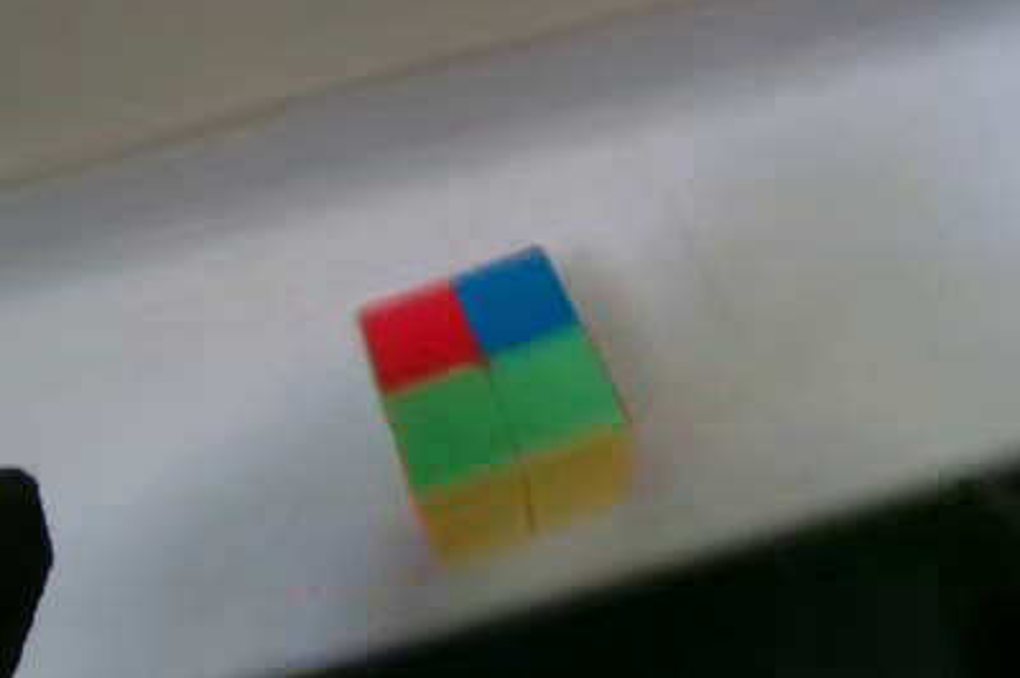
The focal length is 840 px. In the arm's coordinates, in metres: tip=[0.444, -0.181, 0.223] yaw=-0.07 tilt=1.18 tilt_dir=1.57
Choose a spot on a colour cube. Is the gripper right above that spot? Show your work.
Colour cube: at (498, 396)
Where the gripper would land: below the picture
Offset right in the picture ≈ -0.001 m
Offset up in the picture ≈ 0.053 m
Picture right, in the arm's axes = (cos(yaw), sin(yaw)) = (cos(-0.07), sin(-0.07)) = (0.998, -0.070)
Picture up, in the arm's axes = (-sin(yaw), cos(yaw)) = (0.070, 0.998)
Move = offset right × picture right + offset up × picture up = -0.001 × (0.998, -0.070) + 0.053 × (0.070, 0.998) = (0.003, 0.053) m
New position = tip + move = (0.444, -0.181) + (0.003, 0.053) = (0.447, -0.128) m
Distance to move = √(0.003² + 0.053²) = 0.053 m
Lined up (within 0.02 m)? 0.053 ≥ 0.02, so no
